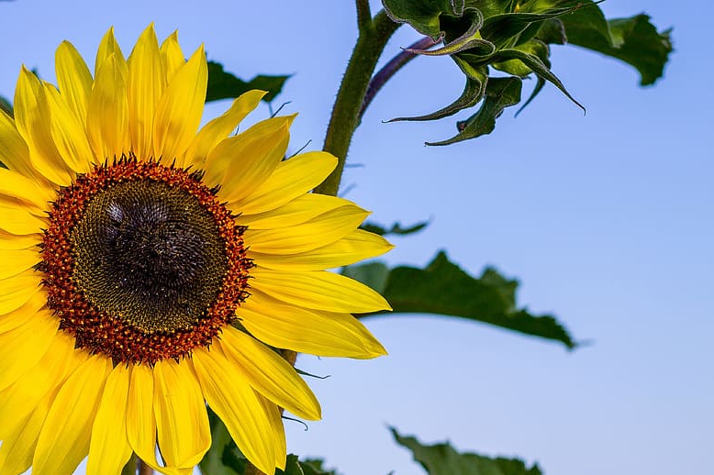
The distance from the camera to the yellow petal at (108, 439) is 0.559 m.
A grasp on the brown disc florets requires a jaw opening of about 0.077 m.
The range from the camera to the brown disc florets is 0.577 m.
